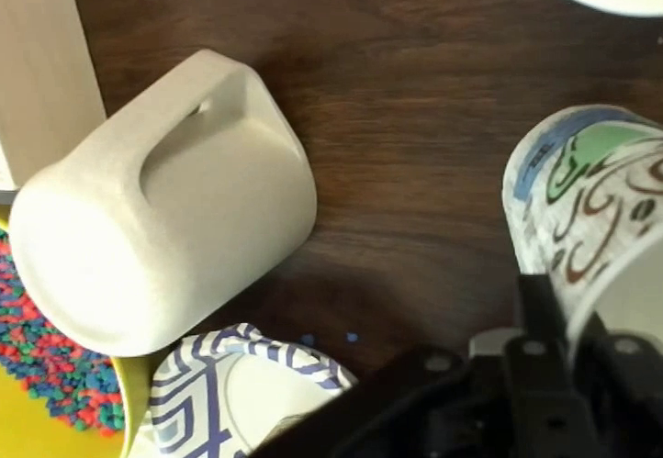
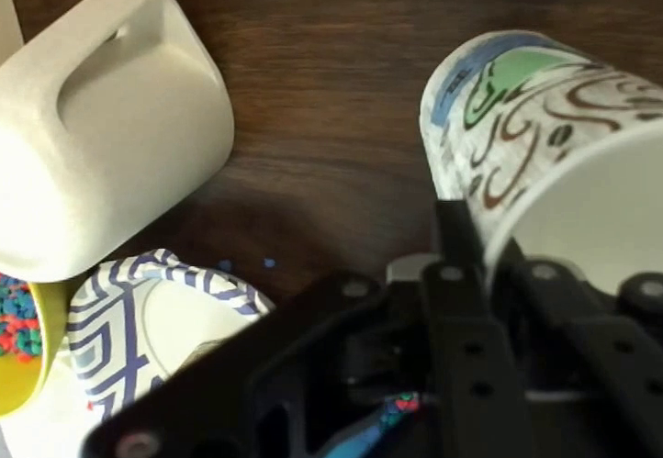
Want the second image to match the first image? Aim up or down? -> up
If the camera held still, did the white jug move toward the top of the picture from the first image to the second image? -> yes
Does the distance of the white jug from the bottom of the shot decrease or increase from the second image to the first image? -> decrease
